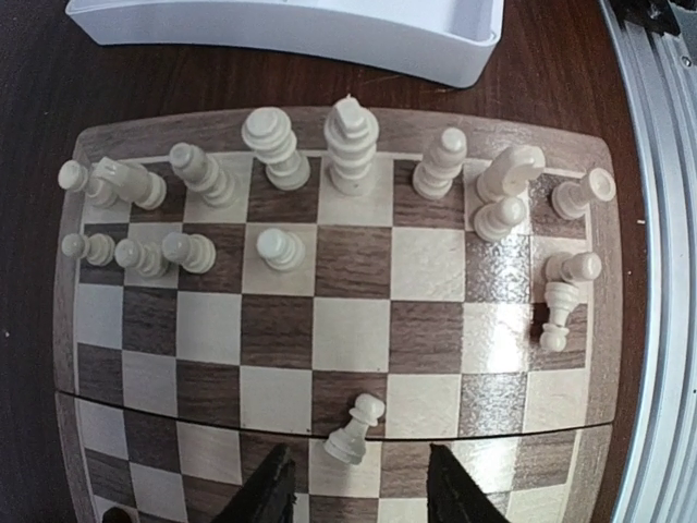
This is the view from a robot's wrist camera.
range to the spot at (517, 488) (meters)	0.14
lens-to-spot at (466, 231) distance (meters)	0.15
depth reading for the spot at (587, 118) (meters)	0.18
estimated depth of the spot at (286, 178) (meters)	0.14
nearest to cam (the spot at (433, 503)|the spot at (190, 43))	spot at (433, 503)
point-to-point distance the spot at (433, 503)–the spot at (517, 488) (meters)	0.09
the spot at (467, 210) range from camera (meters)	0.15
distance the spot at (587, 118) to the spot at (467, 210) (meters)	0.12
